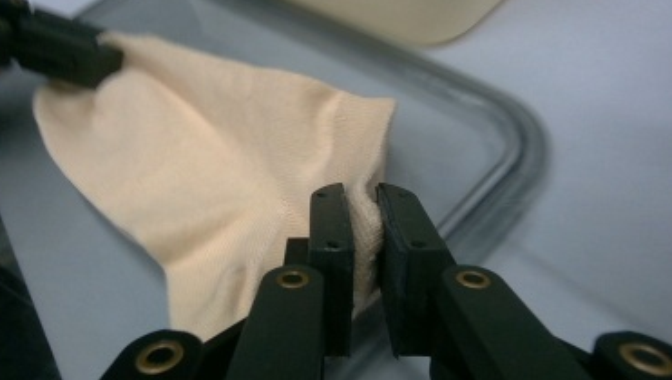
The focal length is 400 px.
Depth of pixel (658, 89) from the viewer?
~138 millimeters
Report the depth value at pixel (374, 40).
~183 millimeters
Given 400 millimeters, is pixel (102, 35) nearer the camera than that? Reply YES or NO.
YES
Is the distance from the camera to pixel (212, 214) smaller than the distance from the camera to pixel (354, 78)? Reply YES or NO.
YES
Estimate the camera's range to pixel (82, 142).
~169 millimeters
